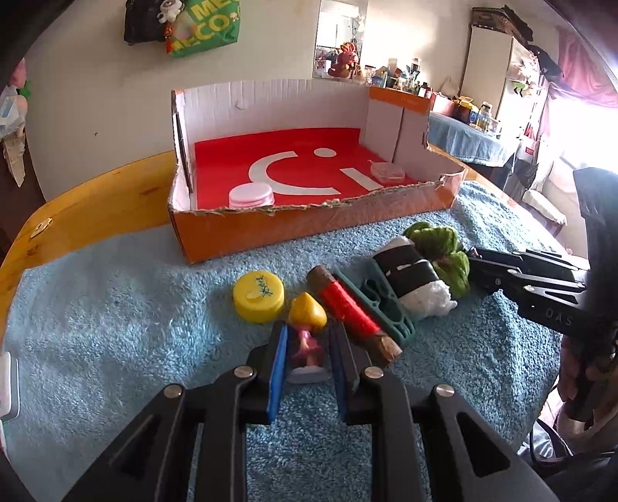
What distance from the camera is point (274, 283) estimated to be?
0.13 meters

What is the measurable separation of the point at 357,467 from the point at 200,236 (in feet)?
0.51

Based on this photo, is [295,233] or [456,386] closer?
[456,386]

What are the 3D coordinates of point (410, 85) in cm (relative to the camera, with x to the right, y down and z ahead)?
(59.2, -107.0, 98.9)

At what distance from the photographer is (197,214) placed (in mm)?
123

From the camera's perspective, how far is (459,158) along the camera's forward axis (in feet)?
2.97

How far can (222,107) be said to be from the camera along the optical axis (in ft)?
0.78

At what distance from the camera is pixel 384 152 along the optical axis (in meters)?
0.31

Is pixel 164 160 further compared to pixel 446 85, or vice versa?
pixel 446 85

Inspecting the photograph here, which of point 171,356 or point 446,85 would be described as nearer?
point 171,356

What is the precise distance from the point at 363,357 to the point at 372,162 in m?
0.29

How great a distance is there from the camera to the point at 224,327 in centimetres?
12.3

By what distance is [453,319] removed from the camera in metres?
0.14

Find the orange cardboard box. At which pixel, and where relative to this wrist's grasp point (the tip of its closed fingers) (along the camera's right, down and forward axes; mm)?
[309,228], offset (0, -64, 38)

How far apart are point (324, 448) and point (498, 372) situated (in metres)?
0.12

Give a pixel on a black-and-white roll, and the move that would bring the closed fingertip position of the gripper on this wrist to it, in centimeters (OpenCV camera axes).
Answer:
[409, 275], offset (6.2, -3.0, 0.6)

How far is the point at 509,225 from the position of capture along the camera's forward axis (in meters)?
0.24

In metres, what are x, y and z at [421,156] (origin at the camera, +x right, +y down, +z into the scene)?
(0.142, -0.143, 0.254)

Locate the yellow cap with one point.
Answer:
(258, 296)

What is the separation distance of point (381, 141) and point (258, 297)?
0.31 m

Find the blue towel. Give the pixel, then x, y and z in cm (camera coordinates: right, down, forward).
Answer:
(115, 308), at (-13.2, 2.8, 12.0)
